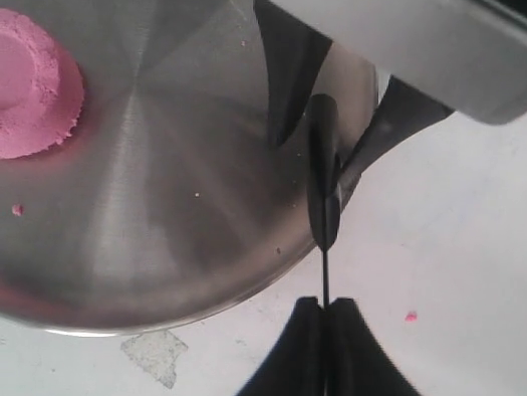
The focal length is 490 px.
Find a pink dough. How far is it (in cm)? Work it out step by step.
Location: (41, 80)
Endpoints: (42, 29), (42, 150)
Size in the image = 150 - 29 = 121 px
Physical size ~ 5.6 cm
Distance from the camera = focal length * physical size / size in the image = 490 * 5.6 / 121 = 22.7 cm
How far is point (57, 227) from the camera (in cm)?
24.8
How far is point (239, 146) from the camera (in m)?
0.269
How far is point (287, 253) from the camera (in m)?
0.254
